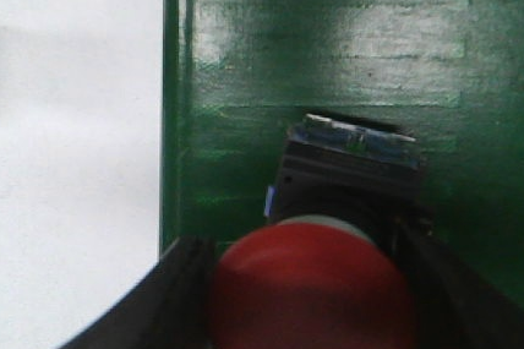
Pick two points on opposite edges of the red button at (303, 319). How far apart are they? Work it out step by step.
True span ≈ 3.7 cm
Opposite edges: (209, 319), (414, 319)
Apparent span = 414 - 209 = 205 px
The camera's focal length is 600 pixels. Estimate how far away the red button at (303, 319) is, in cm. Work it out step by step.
Depth = focal length · true span / apparent span = 600 · 3.7 / 205 = 10.8 cm
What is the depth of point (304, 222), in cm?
12.0
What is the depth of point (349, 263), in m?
0.11
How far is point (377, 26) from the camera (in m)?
0.18
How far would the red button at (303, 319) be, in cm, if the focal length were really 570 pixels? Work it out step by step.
Depth = focal length · true span / apparent span = 570 · 3.7 / 205 = 10.3 cm
